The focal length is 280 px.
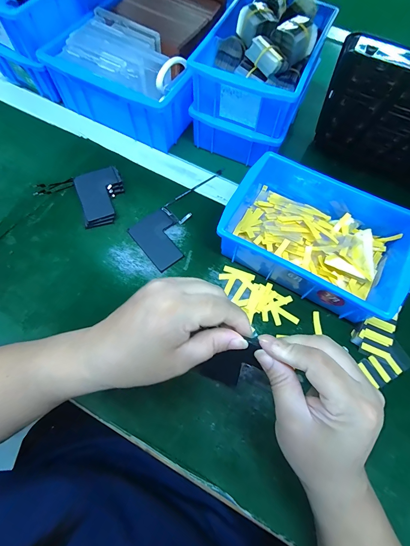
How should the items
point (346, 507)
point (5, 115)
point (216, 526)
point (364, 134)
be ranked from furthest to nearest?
point (5, 115) → point (364, 134) → point (216, 526) → point (346, 507)

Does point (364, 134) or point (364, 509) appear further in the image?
point (364, 134)

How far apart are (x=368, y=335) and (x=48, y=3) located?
1.922 ft

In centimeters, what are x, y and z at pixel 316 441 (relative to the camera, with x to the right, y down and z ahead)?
(6.9, 10.4, 17.1)

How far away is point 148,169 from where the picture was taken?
41.4 centimetres

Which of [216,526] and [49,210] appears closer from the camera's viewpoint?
[216,526]

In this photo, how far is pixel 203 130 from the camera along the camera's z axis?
15.58 inches

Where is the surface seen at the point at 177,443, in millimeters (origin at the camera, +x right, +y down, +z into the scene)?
(-27, 169, 275)

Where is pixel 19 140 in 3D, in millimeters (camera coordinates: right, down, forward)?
(-280, -201, 423)

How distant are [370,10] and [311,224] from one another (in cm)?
68.3

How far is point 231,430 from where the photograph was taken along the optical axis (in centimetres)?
28.2

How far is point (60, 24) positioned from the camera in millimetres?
402

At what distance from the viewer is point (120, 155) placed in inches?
16.55

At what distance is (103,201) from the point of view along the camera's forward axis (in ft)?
1.195

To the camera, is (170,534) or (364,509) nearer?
(364,509)

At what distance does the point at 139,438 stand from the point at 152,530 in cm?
7.2

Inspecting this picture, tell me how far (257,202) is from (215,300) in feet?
0.713

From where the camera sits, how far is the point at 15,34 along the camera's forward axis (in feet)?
1.239

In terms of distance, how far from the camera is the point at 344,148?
41.9 cm

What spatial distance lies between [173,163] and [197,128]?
5.9cm

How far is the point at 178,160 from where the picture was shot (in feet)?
1.389

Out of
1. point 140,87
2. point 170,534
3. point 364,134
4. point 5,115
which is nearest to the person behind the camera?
point 170,534

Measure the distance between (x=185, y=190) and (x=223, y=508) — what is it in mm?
390
